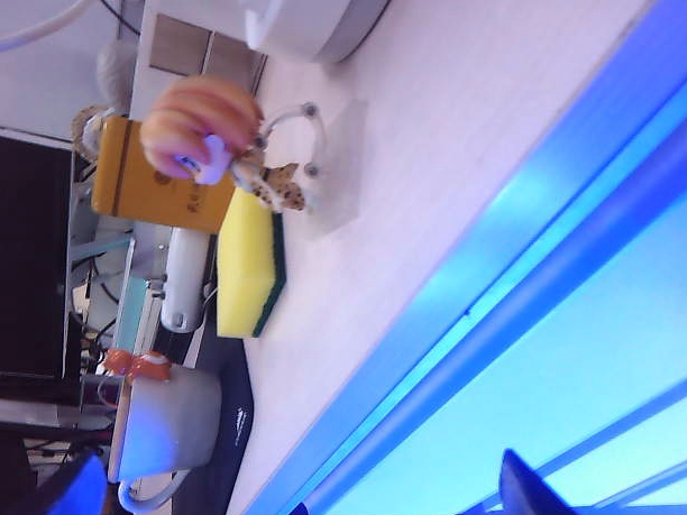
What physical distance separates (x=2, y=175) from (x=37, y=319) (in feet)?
0.956

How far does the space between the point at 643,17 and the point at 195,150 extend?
180 mm

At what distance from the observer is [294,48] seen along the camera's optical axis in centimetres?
27.4

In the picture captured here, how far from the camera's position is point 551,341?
0.714ft

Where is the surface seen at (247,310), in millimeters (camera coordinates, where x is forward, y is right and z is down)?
(350, -66, 36)

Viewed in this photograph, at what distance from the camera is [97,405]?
1.357 metres

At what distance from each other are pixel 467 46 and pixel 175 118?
128 mm

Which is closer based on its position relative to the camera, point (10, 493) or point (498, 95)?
point (498, 95)

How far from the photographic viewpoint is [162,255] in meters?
0.732

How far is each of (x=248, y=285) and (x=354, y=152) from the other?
122mm

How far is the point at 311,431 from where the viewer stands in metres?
0.258

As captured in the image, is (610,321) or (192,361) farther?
(192,361)

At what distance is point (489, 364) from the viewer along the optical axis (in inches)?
8.89

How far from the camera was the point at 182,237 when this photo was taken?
0.518 m

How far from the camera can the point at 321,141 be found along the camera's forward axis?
262mm

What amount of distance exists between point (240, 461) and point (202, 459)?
0.302 feet

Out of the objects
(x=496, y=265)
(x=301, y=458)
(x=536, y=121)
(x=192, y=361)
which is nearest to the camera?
(x=536, y=121)

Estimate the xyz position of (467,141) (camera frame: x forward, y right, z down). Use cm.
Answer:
(16.7, 4.0, -3.8)

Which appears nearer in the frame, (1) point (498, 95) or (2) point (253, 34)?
(1) point (498, 95)

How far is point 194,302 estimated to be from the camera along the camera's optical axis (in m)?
0.525

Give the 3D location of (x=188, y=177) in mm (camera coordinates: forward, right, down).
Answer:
(250, -76, -39)

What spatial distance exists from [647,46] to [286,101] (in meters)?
0.330

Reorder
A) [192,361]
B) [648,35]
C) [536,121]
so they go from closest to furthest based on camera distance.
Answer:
[648,35], [536,121], [192,361]
